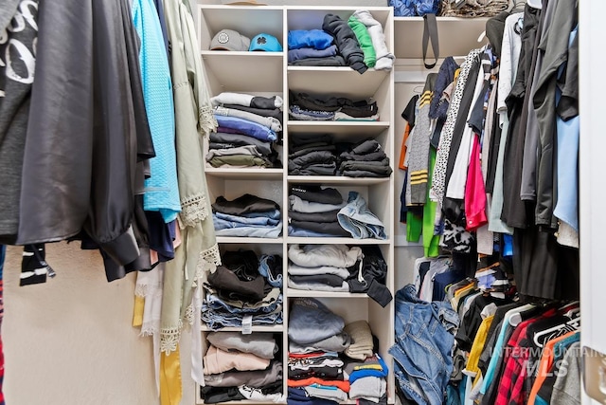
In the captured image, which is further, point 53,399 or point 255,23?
point 255,23

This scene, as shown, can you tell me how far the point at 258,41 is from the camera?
154cm

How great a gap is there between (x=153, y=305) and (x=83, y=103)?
2.18ft

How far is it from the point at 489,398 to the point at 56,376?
1141 mm

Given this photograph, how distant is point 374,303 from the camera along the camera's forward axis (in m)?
1.80

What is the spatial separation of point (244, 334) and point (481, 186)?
1.17 m

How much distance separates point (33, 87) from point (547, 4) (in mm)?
1163

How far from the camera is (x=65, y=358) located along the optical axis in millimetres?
675

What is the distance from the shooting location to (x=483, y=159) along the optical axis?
113cm

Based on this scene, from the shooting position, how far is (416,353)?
1.43 metres

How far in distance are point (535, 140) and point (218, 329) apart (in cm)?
139

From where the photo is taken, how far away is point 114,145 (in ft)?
1.51

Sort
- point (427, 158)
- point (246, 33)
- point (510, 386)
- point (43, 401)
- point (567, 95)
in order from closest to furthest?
1. point (43, 401)
2. point (567, 95)
3. point (510, 386)
4. point (427, 158)
5. point (246, 33)

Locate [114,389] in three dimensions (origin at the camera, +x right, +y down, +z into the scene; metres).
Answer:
(-0.47, 0.47, 0.84)

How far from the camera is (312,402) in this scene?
1512 millimetres

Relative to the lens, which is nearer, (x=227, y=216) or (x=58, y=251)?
(x=58, y=251)

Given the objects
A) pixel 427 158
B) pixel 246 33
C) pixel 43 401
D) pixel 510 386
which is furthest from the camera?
pixel 246 33

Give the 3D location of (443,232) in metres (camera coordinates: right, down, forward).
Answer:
(0.57, 0.12, 1.35)

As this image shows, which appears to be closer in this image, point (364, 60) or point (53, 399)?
point (53, 399)

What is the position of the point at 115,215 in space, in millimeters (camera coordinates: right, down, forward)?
(-259, 18, 465)

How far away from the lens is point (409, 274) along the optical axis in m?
1.87

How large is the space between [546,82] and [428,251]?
88 centimetres

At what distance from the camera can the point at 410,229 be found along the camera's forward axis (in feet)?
5.51
